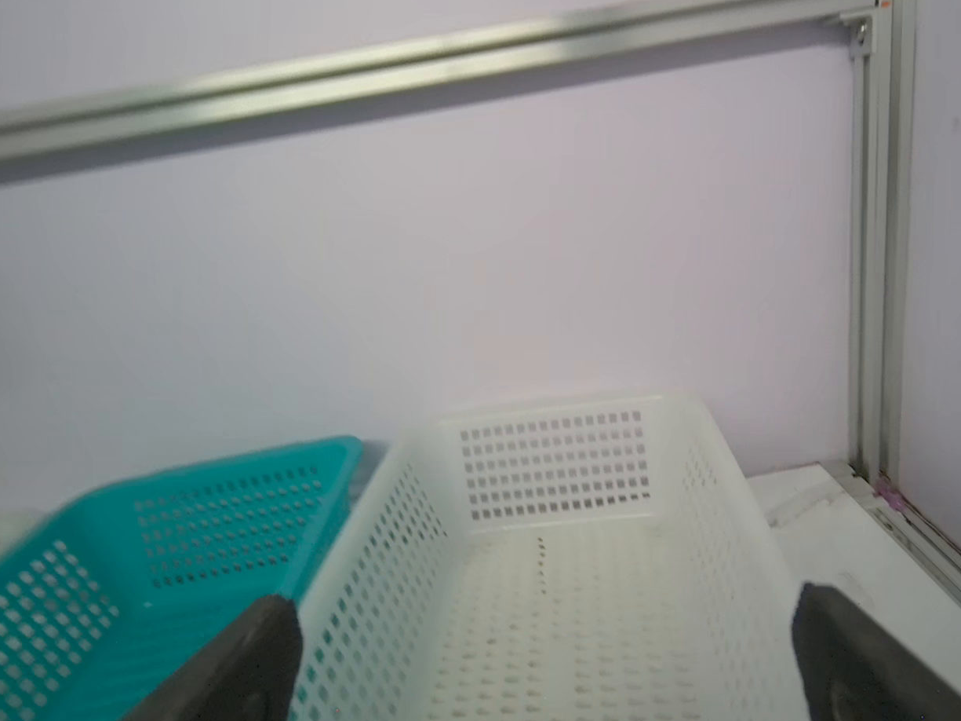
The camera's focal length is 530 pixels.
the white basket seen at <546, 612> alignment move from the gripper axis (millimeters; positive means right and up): [8, -278]
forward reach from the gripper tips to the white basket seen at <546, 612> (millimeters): 199
